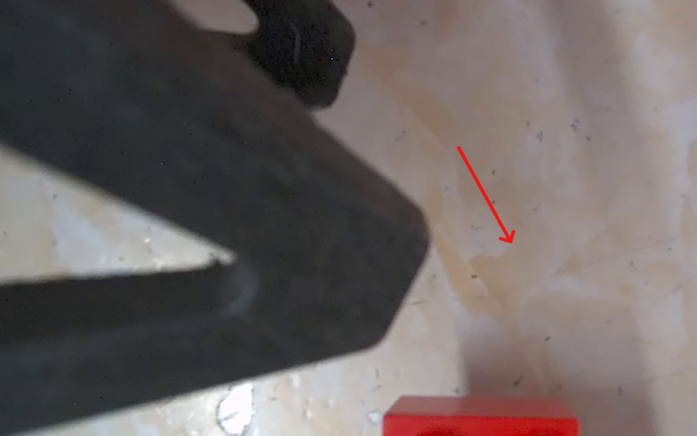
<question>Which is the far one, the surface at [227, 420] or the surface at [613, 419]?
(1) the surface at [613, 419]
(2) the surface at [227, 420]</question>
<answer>(2) the surface at [227, 420]</answer>
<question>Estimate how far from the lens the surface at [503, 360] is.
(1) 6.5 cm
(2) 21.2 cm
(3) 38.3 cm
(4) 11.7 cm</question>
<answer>(4) 11.7 cm</answer>
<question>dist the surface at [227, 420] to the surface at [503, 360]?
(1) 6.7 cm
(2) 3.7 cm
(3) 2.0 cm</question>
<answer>(1) 6.7 cm</answer>
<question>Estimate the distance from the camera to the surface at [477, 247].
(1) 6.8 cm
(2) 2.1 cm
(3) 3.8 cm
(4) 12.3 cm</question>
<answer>(4) 12.3 cm</answer>
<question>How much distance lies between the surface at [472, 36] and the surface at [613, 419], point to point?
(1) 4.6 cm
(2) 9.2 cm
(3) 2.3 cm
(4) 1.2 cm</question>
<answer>(2) 9.2 cm</answer>
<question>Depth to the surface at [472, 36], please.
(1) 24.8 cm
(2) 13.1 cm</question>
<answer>(2) 13.1 cm</answer>
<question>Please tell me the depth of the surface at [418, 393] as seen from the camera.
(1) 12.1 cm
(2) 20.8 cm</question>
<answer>(1) 12.1 cm</answer>
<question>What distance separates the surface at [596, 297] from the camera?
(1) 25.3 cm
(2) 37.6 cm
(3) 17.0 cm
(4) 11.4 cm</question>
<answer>(4) 11.4 cm</answer>
